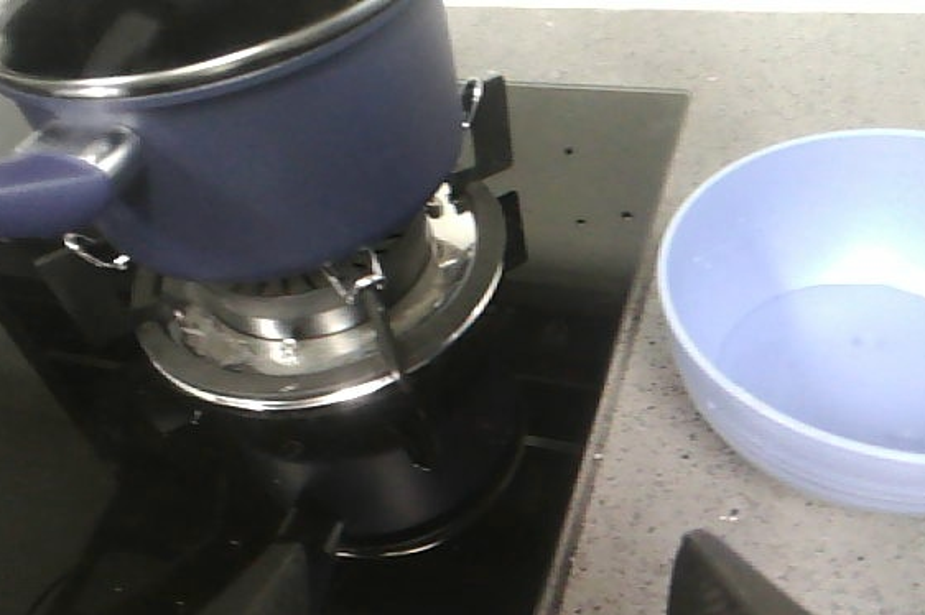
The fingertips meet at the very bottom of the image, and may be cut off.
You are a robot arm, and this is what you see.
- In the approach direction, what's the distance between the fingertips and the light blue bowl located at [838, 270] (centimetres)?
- Something like 22.2 centimeters.
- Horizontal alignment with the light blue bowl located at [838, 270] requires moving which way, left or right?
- Right, that's it.
